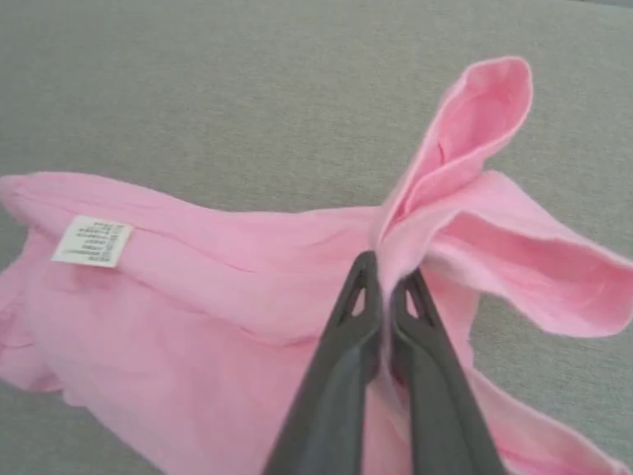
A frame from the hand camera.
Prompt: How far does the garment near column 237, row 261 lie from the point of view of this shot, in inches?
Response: 7.8

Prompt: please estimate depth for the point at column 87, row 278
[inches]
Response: 7.6

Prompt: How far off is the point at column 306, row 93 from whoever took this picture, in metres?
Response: 0.278

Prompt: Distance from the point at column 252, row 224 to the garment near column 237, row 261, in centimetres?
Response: 2.2

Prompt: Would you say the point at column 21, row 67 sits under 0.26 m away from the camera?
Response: no

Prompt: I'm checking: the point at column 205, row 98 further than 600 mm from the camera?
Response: no

